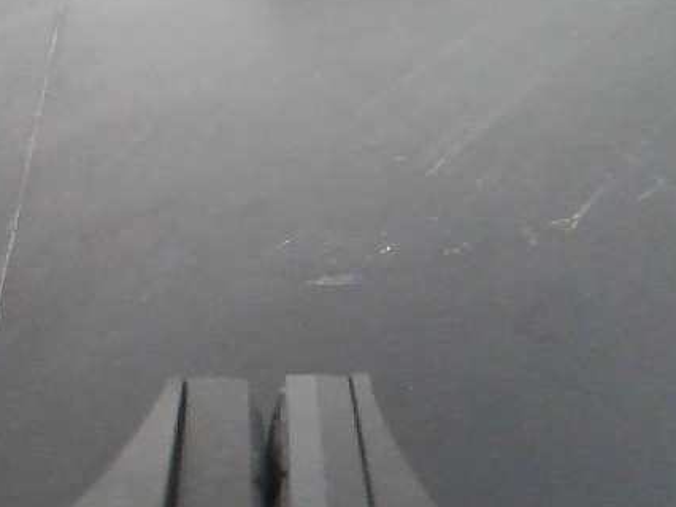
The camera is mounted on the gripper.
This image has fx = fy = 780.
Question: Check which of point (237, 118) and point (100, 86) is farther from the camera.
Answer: point (100, 86)

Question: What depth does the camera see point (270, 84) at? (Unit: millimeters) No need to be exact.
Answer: approx. 442 millimetres

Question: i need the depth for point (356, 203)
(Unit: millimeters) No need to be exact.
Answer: approx. 345 millimetres

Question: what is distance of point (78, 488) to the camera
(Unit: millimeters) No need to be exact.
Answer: approx. 257 millimetres

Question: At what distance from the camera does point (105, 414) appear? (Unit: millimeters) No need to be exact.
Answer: approx. 279 millimetres

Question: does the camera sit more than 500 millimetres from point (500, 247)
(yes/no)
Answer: no

